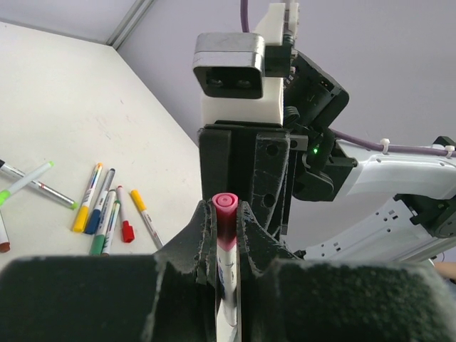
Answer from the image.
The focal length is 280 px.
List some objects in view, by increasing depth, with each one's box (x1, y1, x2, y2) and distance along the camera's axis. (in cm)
1. green marker: [0, 162, 54, 207]; 33.5 cm
2. green marker: [0, 160, 78, 209]; 33.8 cm
3. green marker: [89, 190, 116, 255]; 37.5 cm
4. yellow marker: [73, 163, 103, 232]; 37.8 cm
5. blue marker: [84, 168, 115, 234]; 38.7 cm
6. yellow marker: [130, 190, 163, 249]; 48.5 cm

